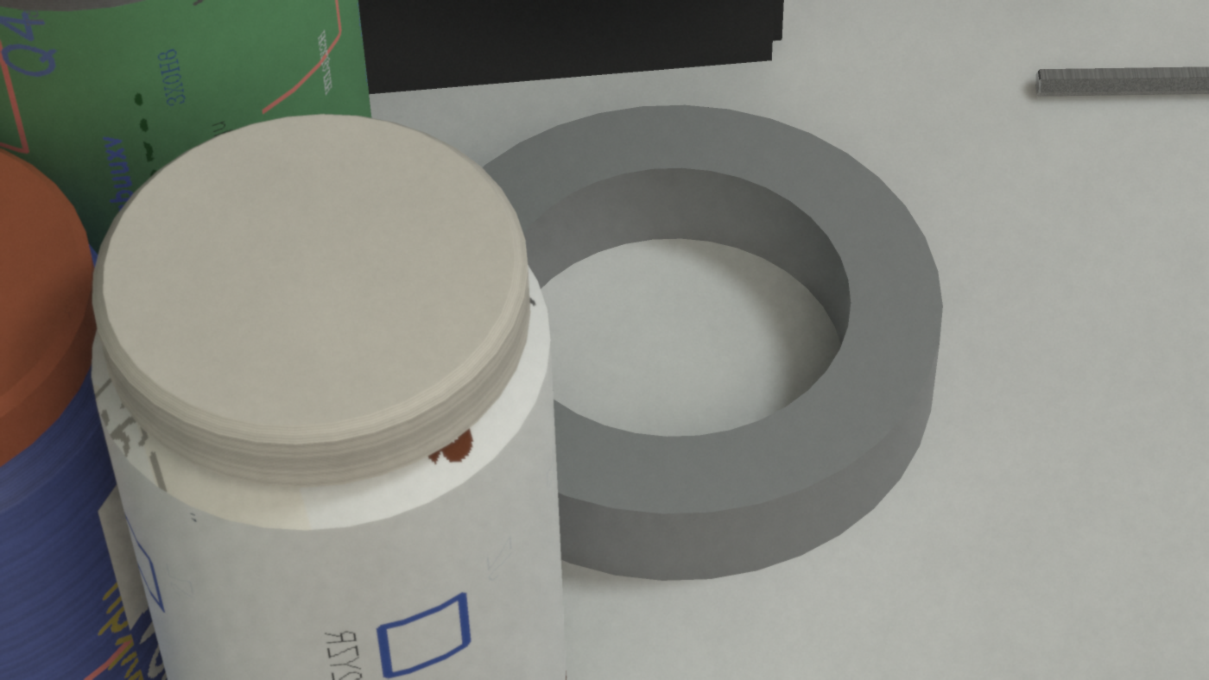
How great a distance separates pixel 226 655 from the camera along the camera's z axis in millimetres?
458

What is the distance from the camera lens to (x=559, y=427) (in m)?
0.570

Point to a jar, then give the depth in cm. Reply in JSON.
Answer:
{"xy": [332, 410], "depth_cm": 41.2}

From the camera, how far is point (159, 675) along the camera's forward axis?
529 millimetres

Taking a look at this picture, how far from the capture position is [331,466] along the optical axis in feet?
1.364

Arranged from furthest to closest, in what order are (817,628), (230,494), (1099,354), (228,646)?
(1099,354), (817,628), (228,646), (230,494)

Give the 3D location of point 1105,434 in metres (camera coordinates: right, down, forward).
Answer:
(0.109, 0.021, 0.597)

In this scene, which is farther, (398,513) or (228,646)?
(228,646)

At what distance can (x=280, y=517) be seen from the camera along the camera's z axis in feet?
1.387

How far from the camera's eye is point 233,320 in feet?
1.390

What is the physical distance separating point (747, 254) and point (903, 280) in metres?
0.050

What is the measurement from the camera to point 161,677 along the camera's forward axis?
53.1 centimetres

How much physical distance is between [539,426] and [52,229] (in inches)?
3.73

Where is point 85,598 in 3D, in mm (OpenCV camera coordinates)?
(-93, 46, 490)

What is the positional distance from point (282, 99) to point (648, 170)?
13.5 cm

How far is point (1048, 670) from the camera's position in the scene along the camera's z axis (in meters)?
0.559

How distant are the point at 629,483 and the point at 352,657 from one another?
0.398 feet

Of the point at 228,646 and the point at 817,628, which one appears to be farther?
the point at 817,628
